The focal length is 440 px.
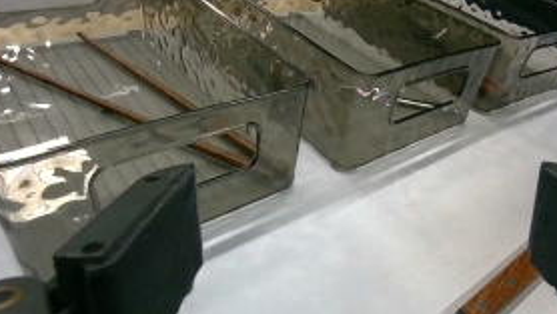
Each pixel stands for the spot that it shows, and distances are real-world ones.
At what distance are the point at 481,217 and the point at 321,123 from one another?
0.408 feet

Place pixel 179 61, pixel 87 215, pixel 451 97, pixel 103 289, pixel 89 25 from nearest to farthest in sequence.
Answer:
pixel 103 289
pixel 87 215
pixel 451 97
pixel 179 61
pixel 89 25

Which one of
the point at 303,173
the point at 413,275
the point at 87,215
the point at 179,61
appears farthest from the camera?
the point at 179,61

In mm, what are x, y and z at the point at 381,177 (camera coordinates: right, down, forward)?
(72, 14, 298)

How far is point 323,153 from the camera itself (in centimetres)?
30.5

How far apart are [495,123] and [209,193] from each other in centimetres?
27.1

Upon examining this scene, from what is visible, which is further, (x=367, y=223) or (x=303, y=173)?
(x=303, y=173)

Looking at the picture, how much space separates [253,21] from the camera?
1.072 ft

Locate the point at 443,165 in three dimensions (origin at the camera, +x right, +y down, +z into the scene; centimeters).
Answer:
(12.5, 0.6, 31.5)

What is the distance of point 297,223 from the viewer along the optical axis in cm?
25.8

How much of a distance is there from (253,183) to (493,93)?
0.247m

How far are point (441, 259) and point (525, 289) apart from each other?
4.7cm

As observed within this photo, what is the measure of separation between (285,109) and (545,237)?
0.526ft

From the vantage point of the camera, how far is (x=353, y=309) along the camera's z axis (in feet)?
0.702

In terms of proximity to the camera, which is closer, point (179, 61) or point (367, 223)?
point (367, 223)

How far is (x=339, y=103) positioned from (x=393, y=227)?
0.084 m

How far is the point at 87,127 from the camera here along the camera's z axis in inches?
12.18

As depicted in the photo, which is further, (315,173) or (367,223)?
(315,173)

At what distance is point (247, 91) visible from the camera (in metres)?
0.296

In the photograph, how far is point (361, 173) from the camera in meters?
0.300

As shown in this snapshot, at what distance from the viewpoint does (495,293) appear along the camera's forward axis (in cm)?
21.0

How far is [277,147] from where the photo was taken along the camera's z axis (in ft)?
0.811

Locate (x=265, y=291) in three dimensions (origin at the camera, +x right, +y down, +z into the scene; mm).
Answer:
(-6, 67, 219)
